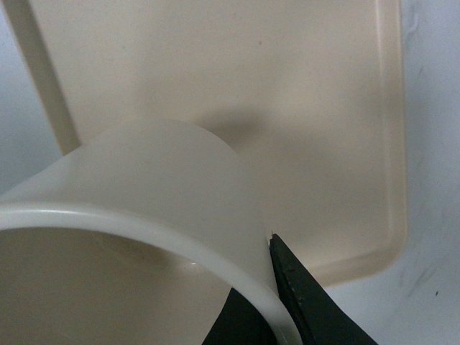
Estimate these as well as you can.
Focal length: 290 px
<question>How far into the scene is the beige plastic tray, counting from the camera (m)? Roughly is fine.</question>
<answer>0.20</answer>
